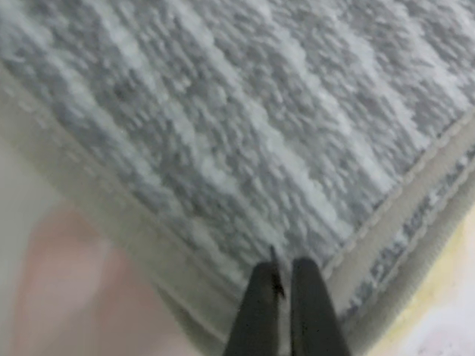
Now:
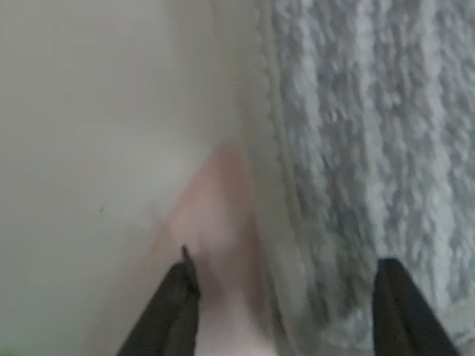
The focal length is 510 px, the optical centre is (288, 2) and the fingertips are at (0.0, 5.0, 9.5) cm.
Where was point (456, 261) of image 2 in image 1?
[331, 191]
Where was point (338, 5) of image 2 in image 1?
[82, 30]
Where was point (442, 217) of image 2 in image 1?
[286, 159]
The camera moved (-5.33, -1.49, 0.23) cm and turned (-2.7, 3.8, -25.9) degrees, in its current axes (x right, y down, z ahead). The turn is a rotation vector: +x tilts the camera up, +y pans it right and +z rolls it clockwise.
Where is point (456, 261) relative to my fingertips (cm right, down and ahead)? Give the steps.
Match in image 1: (331, 191)
Lens distortion: small
Without the rotation = (331, 191) rotated by (2.7, -3.8, 25.9) degrees = (218, 158)
Disparity in x = 218 − 456 = -238 px
Pixels from centre = 218 − 288 = -70 px
Depth = (focal length × move right − pixels from centre × move ahead) / disparity = (510 × (-5.33) − (-70) × 0.23) / (-238) = (-2718.3 − (-16.1)) / (-238) = -2702.2 / (-238) = 11.4 cm
Right of the camera ≈ 3.7 cm
Down from the camera ≈ 5.4 cm
Offset = (right, down, depth) − fingertips = (3.7, 5.4, 11.4) − (0.0, 5.0, 9.5) = (3.7, 0.4, 1.9) cm
Between the fingers? maybe
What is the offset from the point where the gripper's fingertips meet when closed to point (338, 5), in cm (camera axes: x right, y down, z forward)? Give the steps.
Match in image 1: (82, 30)
Lens distortion: small
Without the rotation = (82, 30) rotated by (2.7, -3.8, 25.9) degrees = (56, -96)
Disparity in x = 56 − 338 = -282 px
Pixels from centre = 56 − 288 = -232 px
Depth = (focal length × move right − pixels from centre × move ahead) / disparity = (510 × (-5.33) − (-232) × 0.23) / (-282) = (-2718.3 − (-53.36)) / (-282) = -2664.94 / (-282) = 9.5 cm
Right of the camera = (x − centre x) × depth / focal length = (338 − 288) × 9.5 / 510 = 0.9 cm
Down from the camera = (y − centre y) × depth / focal length = (5 − 2) × 9.5 / 510 = 0.1 cm
Offset = (right, down, depth) − fingertips = (0.9, 0.1, 9.5) − (0.0, 5.0, 9.5) = (0.9, -4.9, 0.0) cm
Between the fingers? no
